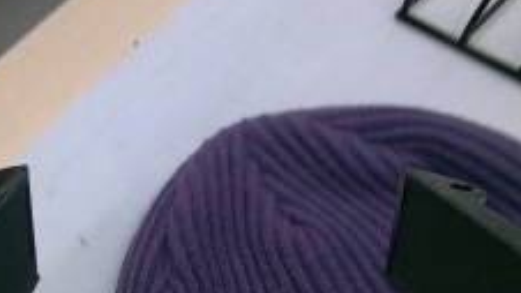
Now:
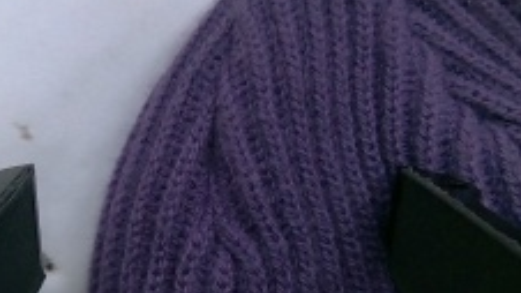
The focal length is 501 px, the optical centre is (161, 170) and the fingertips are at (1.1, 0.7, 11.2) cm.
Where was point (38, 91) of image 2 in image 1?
[90, 220]
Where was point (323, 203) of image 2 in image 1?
[216, 266]
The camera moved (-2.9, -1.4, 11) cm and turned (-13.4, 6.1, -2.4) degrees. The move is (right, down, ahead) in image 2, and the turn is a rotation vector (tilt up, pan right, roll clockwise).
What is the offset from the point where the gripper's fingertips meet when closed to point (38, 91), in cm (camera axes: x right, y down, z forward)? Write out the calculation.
In image 1: (90, 220)
Lens distortion: small
Corrected for the turn = (90, 220) rotated by (13.4, -6.1, 2.4) degrees = (34, 98)
Parallax in y = 98 − 91 = 7 px, too small to triangulate
Depth ≈ 12.1 cm
Right of the camera = (x − centre x) × depth / focal length = (38 − 161) × 12.1 / 501 = -3.0 cm
Down from the camera = (y − centre y) × depth / focal length = (91 − 170) × 12.1 / 501 = -1.9 cm
From the fingertips = (right, down, depth) − fingertips = (-3.0, -1.9, 12.1) − (1.1, 0.7, 11.2) = (-4.1, -2.6, 0.9) cm
Between the fingers? no
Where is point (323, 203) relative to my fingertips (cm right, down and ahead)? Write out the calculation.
In image 1: (216, 266)
Lens distortion: small
Corrected for the turn = (216, 266) rotated by (13.4, -6.1, 2.4) degrees = (160, 148)
Parallax in x = 160 − 323 = -163 px
Pixels from centre = 160 − 161 = -1 px
Depth = (focal length × move right − pixels from centre × move ahead) / parallax = (501 × (-2.9) − (-1) × 11) / (-163) = (-1452.9 − (-11)) / (-163) = -1441.9 / (-163) = 8.8 cm
Right of the camera = (x − centre x) × depth / focal length = (323 − 161) × 8.8 / 501 = 2.8 cm
Down from the camera = (y − centre y) × depth / focal length = (203 − 170) × 8.8 / 501 = 0.6 cm
From the fingertips = (right, down, depth) − fingertips = (2.8, 0.6, 8.8) − (1.1, 0.7, 11.2) = (1.7, -0.1, -2.4) cm
Between the fingers? yes
